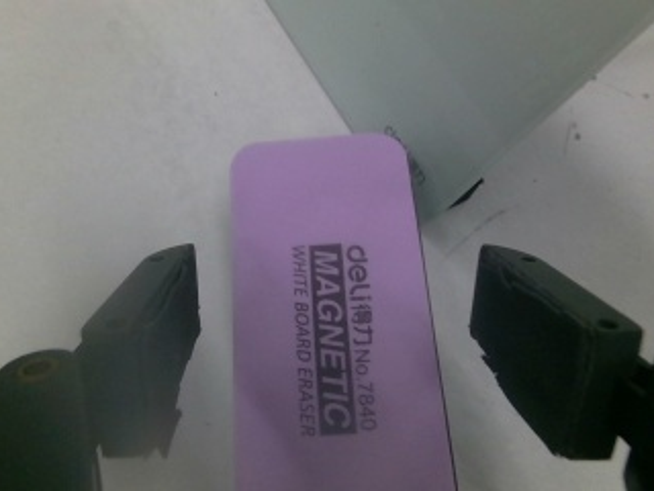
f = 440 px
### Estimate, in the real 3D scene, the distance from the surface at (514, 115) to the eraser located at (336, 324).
Around 66 mm, point to point.

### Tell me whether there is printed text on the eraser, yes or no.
Yes, there is printed text on the eraser.

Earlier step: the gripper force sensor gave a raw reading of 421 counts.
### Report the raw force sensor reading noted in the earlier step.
421 counts

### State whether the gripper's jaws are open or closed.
Open

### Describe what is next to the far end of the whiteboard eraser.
A pale grey-green object with a pointed corner is next to the far end of the eraser.

